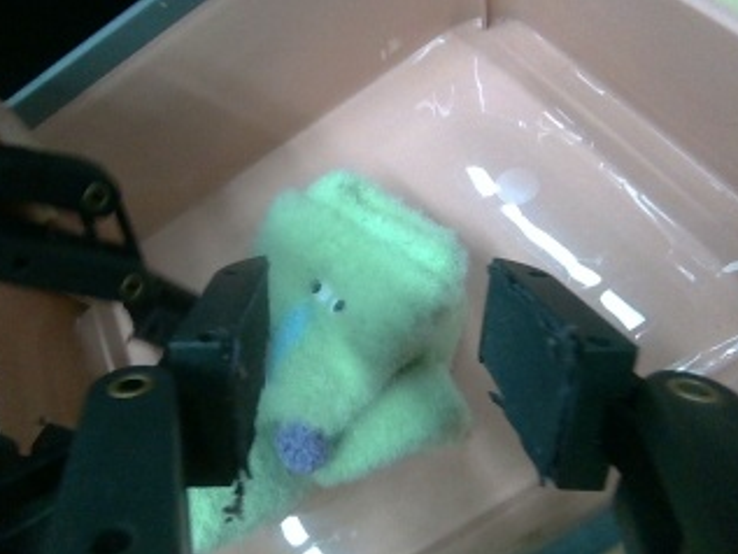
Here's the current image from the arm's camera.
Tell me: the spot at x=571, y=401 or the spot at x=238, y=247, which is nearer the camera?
The spot at x=571, y=401 is closer to the camera.

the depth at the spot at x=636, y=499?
67 millimeters from the camera.

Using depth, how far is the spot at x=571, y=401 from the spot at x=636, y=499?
~14 millimeters

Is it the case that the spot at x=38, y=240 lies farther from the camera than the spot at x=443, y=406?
nope

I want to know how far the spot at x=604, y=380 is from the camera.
Somewhere near 74 millimeters.

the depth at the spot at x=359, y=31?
That's 209 millimeters.

